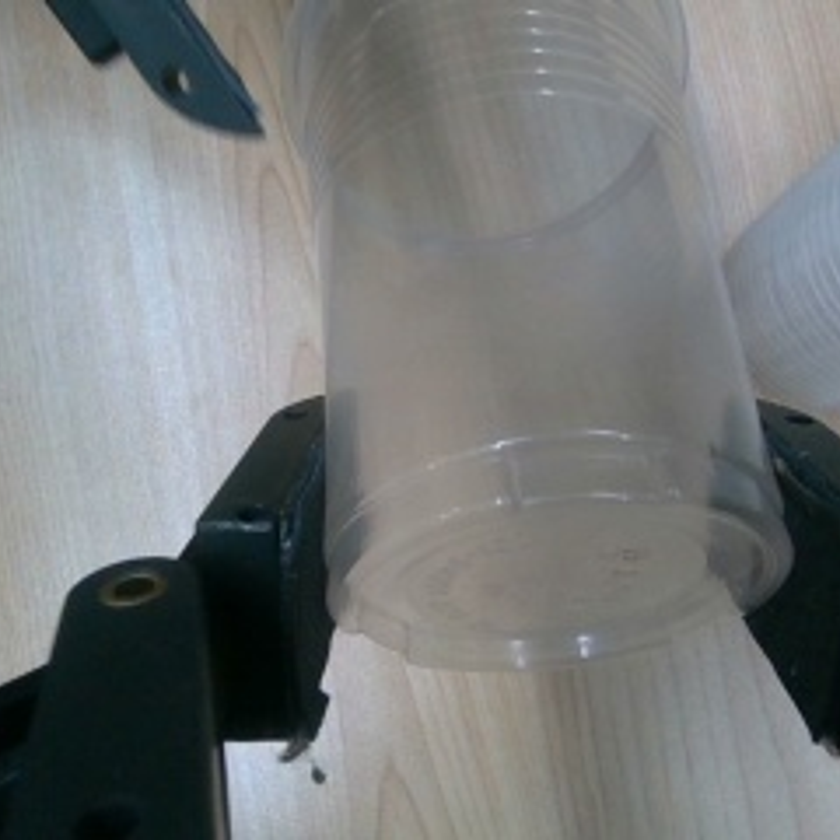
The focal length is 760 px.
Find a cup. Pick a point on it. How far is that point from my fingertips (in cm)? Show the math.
Where the fingertips would meet: pixel (520, 463), depth ≈ 11.2 cm
Cup: pixel (558, 505), depth ≈ 6.9 cm
Ahead = object depth − fingertip depth = 6.9 − 11.2 = -4.3 cm
Right of the fingertips ≈ 0.0 cm
Down from the fingertips ≈ 0.1 cm
Distance = √(ahead² + right² + down²) = √((-4.3)² + 0.0² + 0.1²) = 4.3 cm
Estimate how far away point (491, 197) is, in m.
0.08
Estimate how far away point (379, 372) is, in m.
0.08
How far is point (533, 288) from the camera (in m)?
0.08
